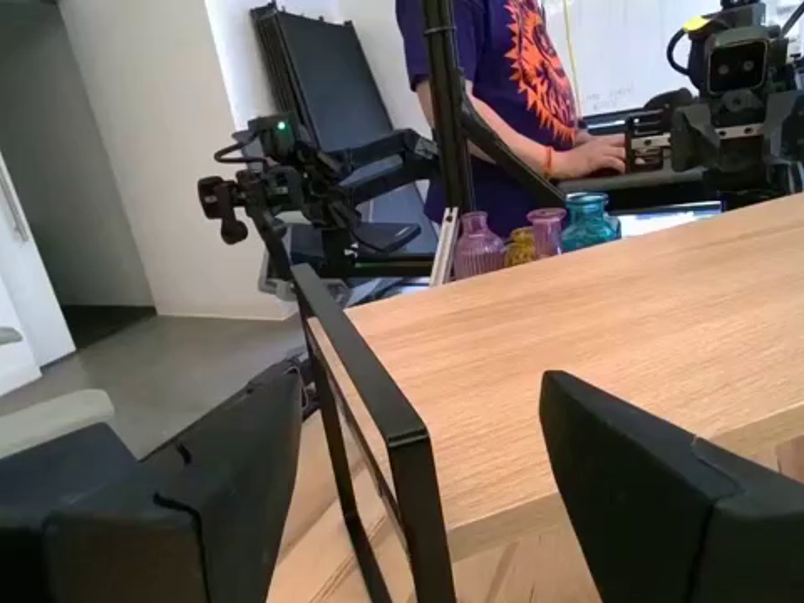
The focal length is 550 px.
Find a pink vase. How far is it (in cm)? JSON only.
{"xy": [479, 248], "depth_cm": 63.5}
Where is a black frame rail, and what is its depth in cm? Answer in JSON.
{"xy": [412, 501], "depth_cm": 13.5}
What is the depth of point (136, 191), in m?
3.37
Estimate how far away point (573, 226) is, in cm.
61.7
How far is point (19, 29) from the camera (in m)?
3.16
